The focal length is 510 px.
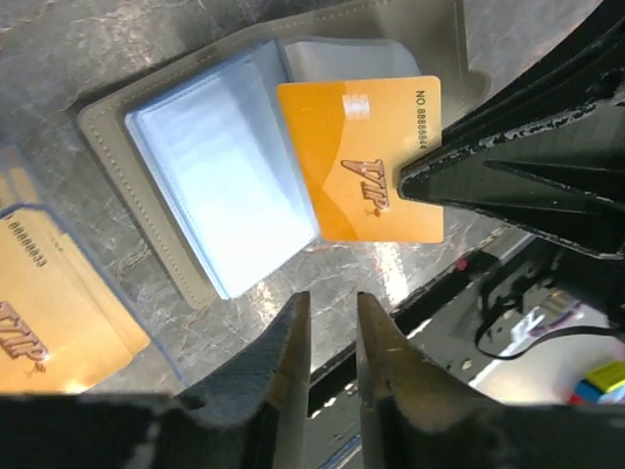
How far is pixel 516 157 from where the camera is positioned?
6.41 inches

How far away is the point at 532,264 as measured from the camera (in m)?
0.409

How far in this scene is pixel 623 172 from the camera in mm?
157

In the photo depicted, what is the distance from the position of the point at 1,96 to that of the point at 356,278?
7.89 inches

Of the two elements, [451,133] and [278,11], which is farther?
[278,11]

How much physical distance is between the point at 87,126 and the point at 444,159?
12.4 cm

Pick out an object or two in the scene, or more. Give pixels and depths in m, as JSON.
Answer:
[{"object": "orange card", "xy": [363, 169], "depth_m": 0.187}]

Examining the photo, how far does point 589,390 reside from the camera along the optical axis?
61.9 cm

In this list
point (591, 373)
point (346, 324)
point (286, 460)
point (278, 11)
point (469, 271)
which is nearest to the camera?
point (286, 460)

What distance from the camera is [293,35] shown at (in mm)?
215

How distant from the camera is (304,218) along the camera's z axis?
0.242 m

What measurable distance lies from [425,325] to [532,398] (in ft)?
0.913

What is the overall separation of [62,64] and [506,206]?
0.162 metres

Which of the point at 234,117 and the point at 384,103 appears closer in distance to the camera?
the point at 384,103

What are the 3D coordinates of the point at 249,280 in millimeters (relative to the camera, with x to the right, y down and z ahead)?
(-29, 21, 235)

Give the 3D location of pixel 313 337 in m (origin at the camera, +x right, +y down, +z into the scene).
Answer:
(0.001, 0.062, 0.307)

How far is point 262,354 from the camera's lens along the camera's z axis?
0.319 feet

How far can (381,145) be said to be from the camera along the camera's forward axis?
0.178 m
